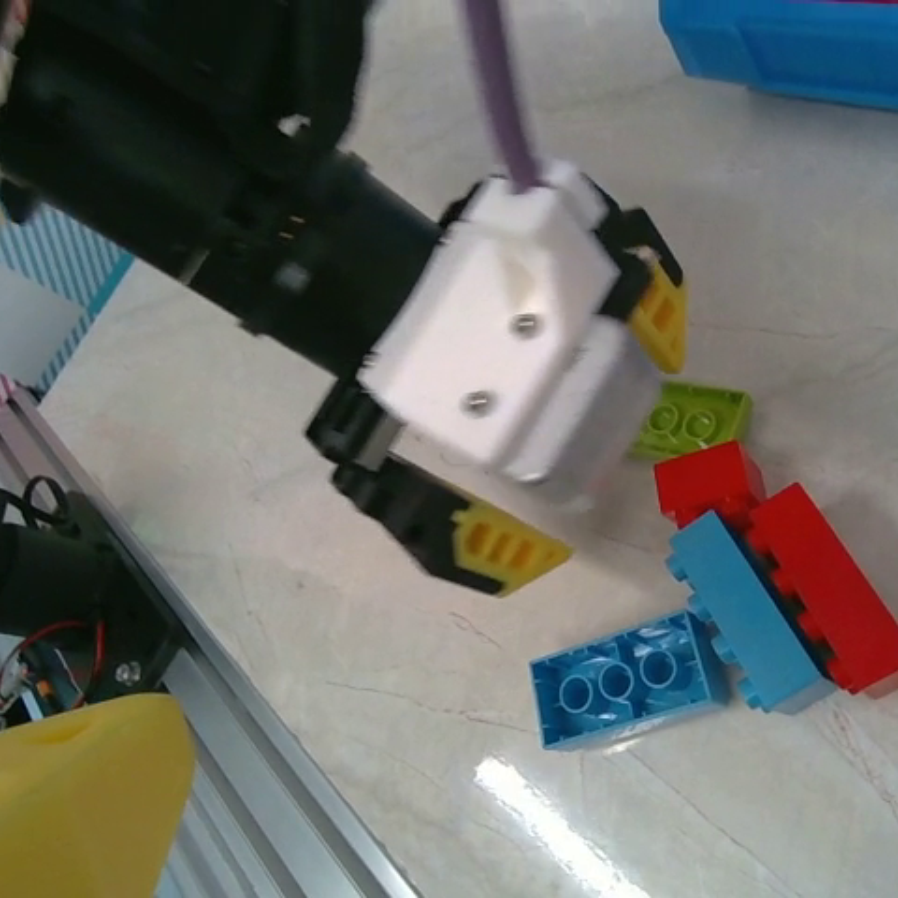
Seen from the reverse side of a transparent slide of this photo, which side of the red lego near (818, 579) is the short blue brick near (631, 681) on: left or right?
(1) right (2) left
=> (1) right
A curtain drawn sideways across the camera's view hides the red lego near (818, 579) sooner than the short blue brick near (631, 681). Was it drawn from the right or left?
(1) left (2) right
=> (2) right
